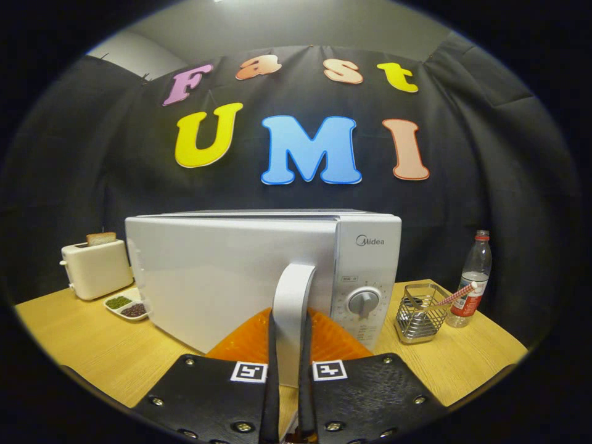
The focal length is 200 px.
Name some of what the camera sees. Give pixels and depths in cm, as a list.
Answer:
- microwave (234, 271): 15.2 cm

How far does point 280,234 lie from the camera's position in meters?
0.14

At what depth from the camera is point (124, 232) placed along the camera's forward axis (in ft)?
2.21

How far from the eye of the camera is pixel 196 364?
0.06m

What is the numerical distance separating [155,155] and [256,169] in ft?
1.61

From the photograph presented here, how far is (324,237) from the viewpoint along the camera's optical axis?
135 millimetres

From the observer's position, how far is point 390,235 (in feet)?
0.65

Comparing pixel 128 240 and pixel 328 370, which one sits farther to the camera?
pixel 128 240

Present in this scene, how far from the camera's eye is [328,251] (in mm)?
135

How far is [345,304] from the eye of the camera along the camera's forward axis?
20.6 cm

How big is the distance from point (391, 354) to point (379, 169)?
2.210 ft

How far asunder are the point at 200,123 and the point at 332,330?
35.02 inches

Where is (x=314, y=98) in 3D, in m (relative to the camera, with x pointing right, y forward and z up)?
(0.077, 0.648, 0.551)

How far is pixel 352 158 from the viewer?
0.64 metres

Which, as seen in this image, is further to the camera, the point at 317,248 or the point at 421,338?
the point at 421,338

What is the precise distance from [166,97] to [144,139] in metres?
0.31

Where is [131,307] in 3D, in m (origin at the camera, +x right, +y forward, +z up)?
(-0.375, 0.302, -0.218)

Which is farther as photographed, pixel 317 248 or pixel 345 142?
pixel 345 142
